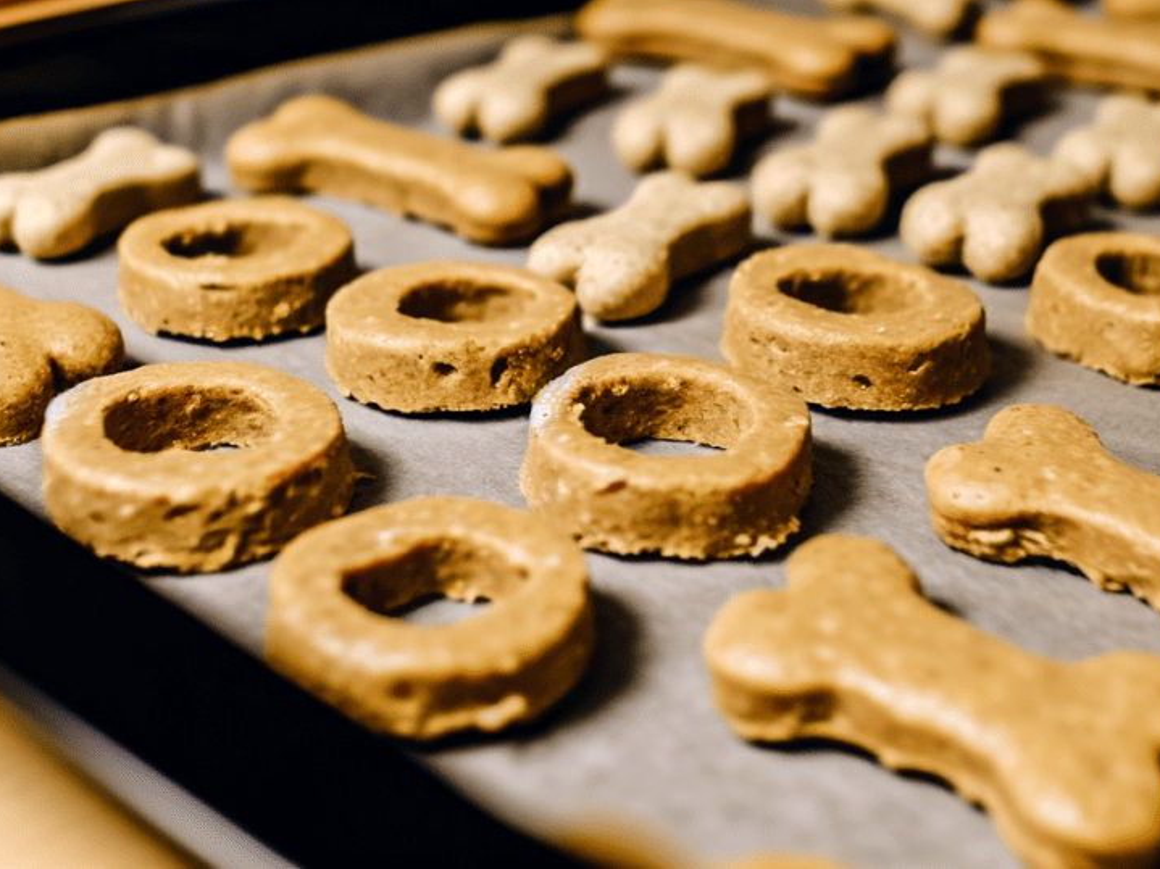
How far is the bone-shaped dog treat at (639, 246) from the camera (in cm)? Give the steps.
Edge pixels: (563, 283), (742, 183)
Real span ≈ 3.9 cm
Span in the image = √((742 - 563)² + (283 - 183)²) = 205 px
Focal length ≈ 2060 px
Depth = focal length · real span / span in the image = 2060 · 3.9 / 205 = 39.2 cm
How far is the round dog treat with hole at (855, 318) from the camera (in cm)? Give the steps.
Edge pixels: (724, 318), (987, 338)
Real span ≈ 4.4 cm
Span in the image = √((987 - 724)² + (338 - 318)²) = 264 px
Depth = focal length · real span / span in the image = 2060 · 4.4 / 264 = 34.3 cm
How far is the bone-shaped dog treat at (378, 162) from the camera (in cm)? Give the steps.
Edge pixels: (238, 129), (563, 203)
Real span ≈ 6.9 cm
Span in the image = √((563 - 238)² + (203 - 129)²) = 333 px
Depth = focal length · real span / span in the image = 2060 · 6.9 / 333 = 42.7 cm
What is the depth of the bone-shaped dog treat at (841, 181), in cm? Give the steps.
Edge pixels: (773, 223), (922, 122)
Real span ≈ 3.7 cm
Span in the image = √((922 - 773)² + (223 - 122)²) = 180 px
Depth = focal length · real span / span in the image = 2060 · 3.7 / 180 = 42.3 cm
